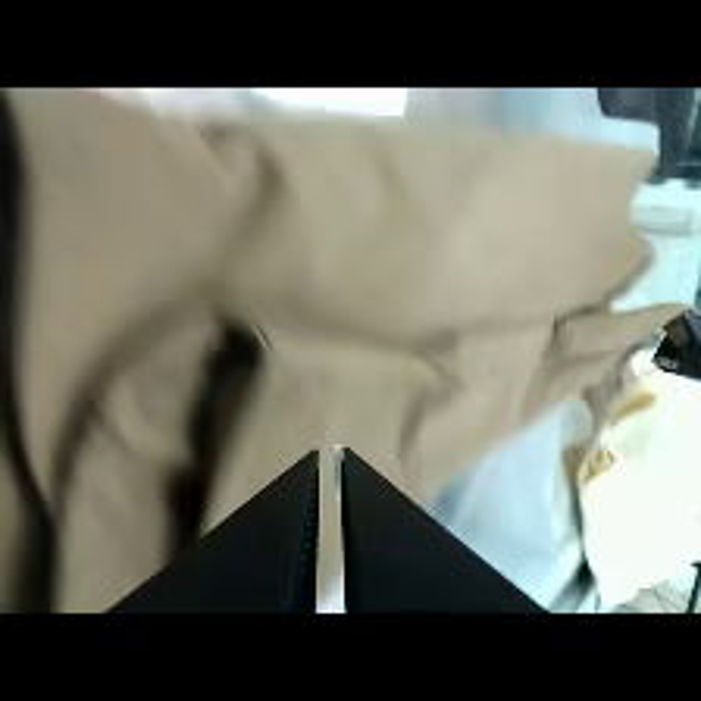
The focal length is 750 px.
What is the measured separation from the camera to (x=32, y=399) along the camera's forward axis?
0.218 meters

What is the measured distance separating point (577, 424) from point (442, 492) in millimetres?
299

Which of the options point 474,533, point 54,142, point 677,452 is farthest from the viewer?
point 677,452

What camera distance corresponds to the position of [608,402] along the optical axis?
32.61 inches

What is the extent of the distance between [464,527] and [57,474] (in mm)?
418

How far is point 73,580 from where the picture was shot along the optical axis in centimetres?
24.5

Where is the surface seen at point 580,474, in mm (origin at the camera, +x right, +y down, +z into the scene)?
(267, 118, 792)

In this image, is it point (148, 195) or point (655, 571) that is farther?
point (655, 571)

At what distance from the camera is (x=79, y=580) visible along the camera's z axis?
0.247 metres

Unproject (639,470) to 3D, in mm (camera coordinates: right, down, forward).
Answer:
(355, 123, 853)

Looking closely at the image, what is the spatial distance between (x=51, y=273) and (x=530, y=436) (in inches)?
20.42

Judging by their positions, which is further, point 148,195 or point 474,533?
point 474,533

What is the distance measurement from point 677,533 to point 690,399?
0.658 feet

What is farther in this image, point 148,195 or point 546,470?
point 546,470

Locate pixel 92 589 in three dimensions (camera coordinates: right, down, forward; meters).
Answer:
(-0.079, 0.076, 0.252)

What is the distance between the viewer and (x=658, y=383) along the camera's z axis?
84.9 cm

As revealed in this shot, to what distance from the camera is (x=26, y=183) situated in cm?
20.2

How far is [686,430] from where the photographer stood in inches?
36.05

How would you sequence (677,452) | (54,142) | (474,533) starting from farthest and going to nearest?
(677,452) → (474,533) → (54,142)

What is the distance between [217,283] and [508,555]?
0.520 meters

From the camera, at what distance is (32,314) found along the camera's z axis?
21.2 centimetres

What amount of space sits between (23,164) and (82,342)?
0.180ft

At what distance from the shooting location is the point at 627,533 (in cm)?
90.0
